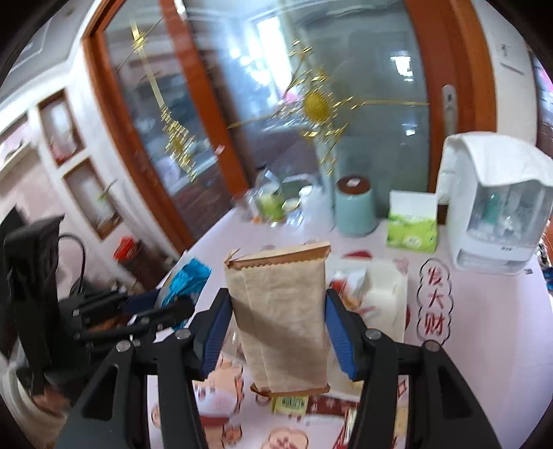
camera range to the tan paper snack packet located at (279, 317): 0.116 m
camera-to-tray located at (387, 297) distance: 0.373 m
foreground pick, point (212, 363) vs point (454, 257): point (212, 363)
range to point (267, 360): 0.125 m
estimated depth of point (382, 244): 0.487 m
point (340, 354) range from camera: 0.081 m
